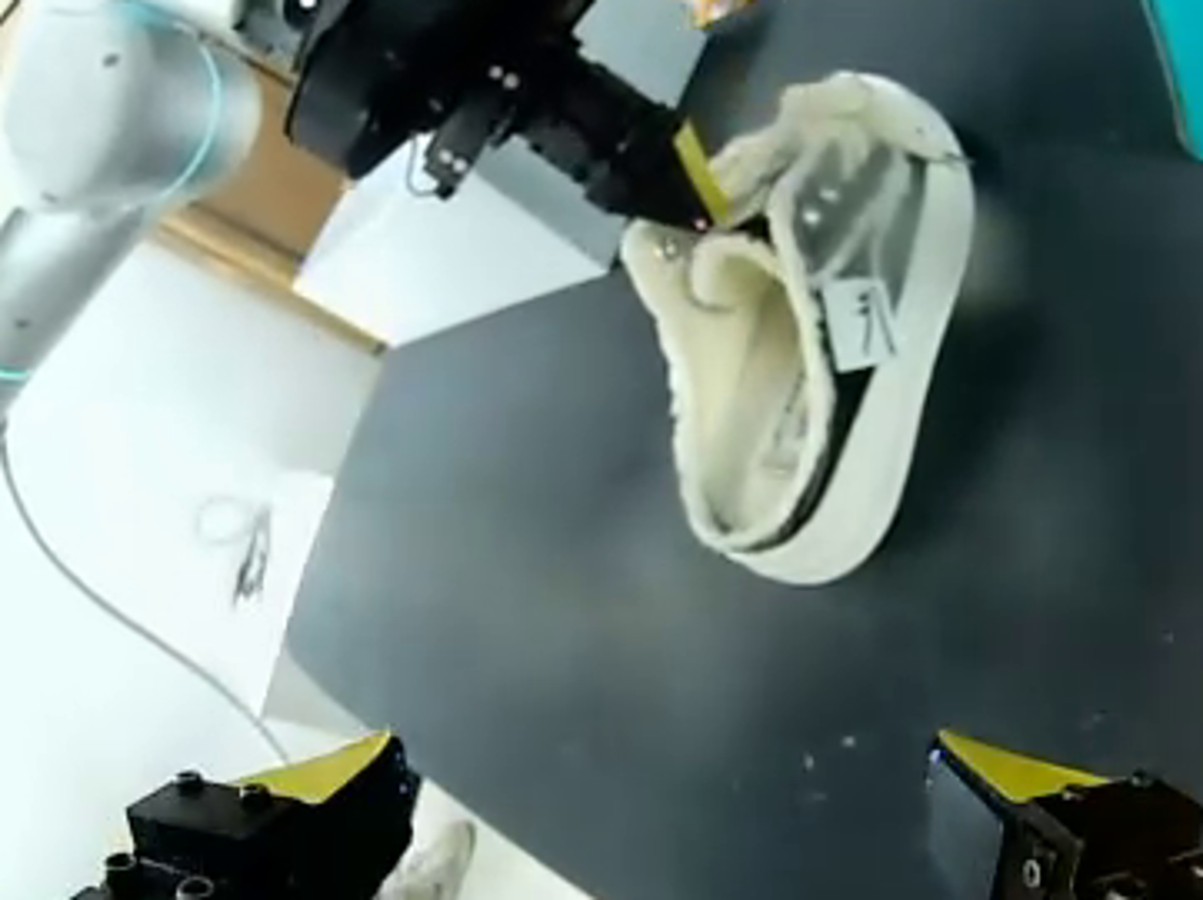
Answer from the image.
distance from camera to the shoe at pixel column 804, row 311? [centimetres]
approx. 23.2 centimetres
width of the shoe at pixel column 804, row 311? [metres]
approx. 0.127 metres
